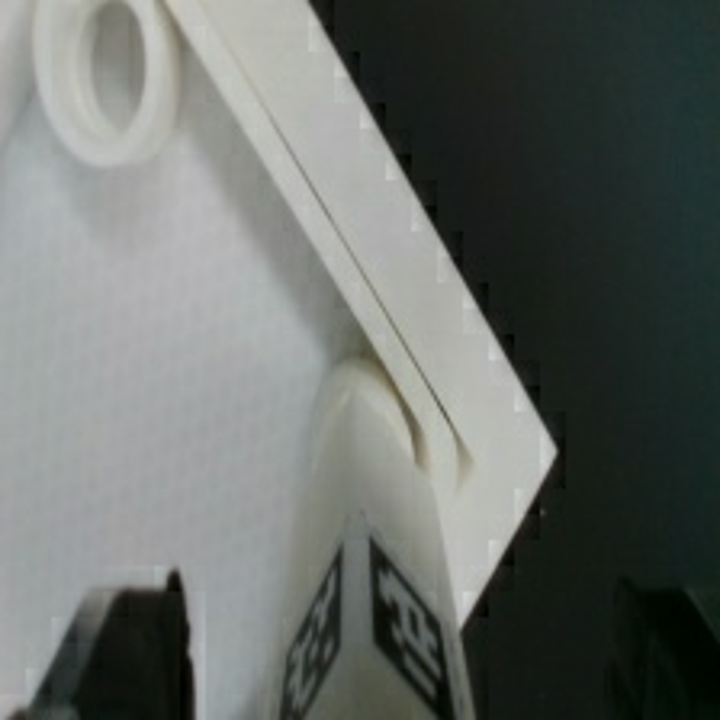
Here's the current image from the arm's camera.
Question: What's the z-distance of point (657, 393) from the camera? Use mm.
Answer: 201 mm

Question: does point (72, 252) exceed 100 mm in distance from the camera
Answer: yep

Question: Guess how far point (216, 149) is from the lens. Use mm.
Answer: 169 mm

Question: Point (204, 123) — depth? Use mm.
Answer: 168 mm

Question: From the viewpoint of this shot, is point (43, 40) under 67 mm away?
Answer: nope

